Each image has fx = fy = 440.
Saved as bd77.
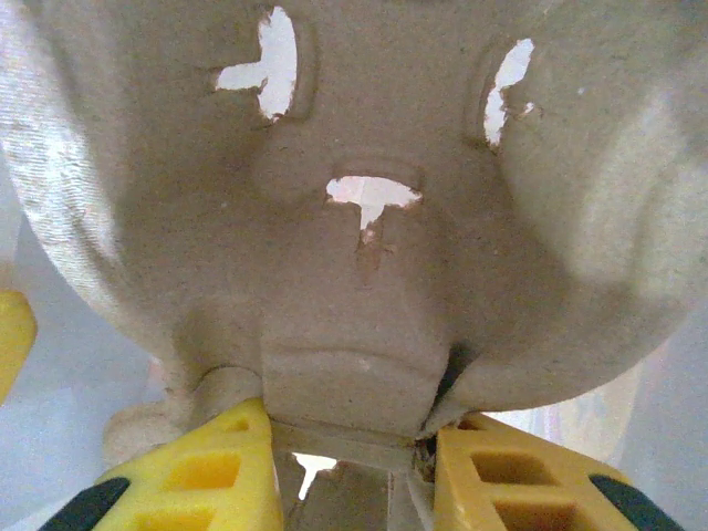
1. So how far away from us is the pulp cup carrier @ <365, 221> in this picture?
It's 9.3 centimetres away.
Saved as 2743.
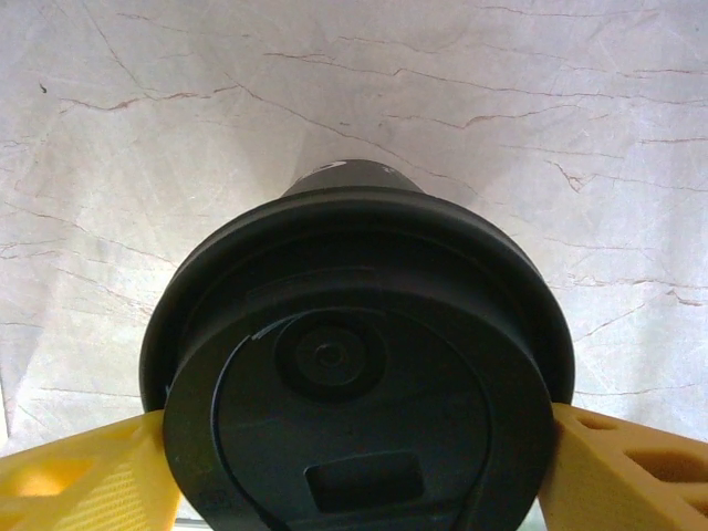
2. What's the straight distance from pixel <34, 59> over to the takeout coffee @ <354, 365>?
It comes to 17.1 centimetres.
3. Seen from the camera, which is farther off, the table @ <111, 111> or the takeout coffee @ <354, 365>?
That would be the table.
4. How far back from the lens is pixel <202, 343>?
Depth: 7.0 centimetres.
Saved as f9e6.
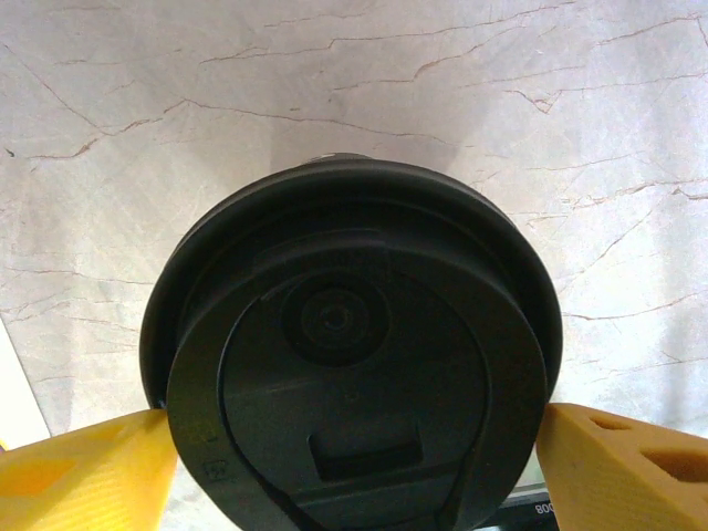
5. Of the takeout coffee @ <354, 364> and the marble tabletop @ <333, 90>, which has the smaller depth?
Going with the takeout coffee.
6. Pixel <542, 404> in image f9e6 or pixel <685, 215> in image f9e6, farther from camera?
That's pixel <685, 215> in image f9e6.
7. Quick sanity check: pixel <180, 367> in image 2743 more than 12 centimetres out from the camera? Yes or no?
No
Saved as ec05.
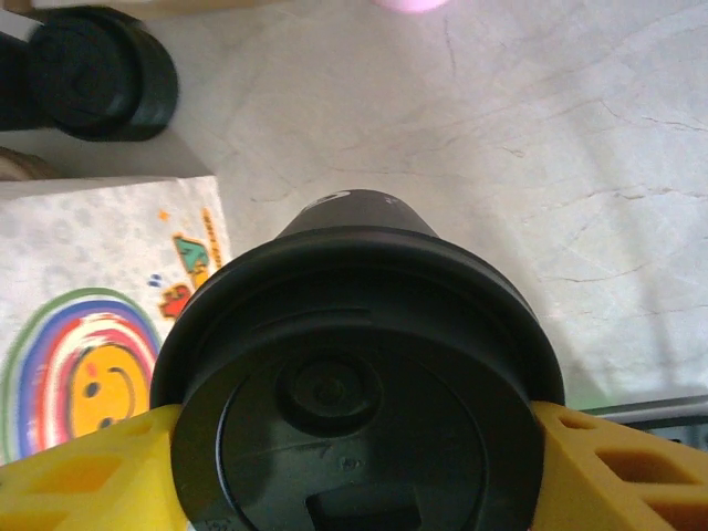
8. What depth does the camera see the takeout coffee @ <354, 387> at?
The depth is 7.6 centimetres.
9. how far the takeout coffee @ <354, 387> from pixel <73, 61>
It's about 33.3 centimetres.
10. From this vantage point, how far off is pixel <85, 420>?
Maybe 19.9 centimetres.
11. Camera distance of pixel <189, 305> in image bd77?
Depth: 8.0 centimetres.
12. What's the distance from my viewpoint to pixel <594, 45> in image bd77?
Roughly 6.0 centimetres from the viewpoint.
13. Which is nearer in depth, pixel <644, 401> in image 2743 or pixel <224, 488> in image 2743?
Looks like pixel <224, 488> in image 2743.
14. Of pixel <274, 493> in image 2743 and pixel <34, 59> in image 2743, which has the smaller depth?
Closer: pixel <274, 493> in image 2743
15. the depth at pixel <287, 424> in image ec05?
Approximately 7.7 centimetres.
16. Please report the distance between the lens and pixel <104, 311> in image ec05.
Approximately 22.2 centimetres.
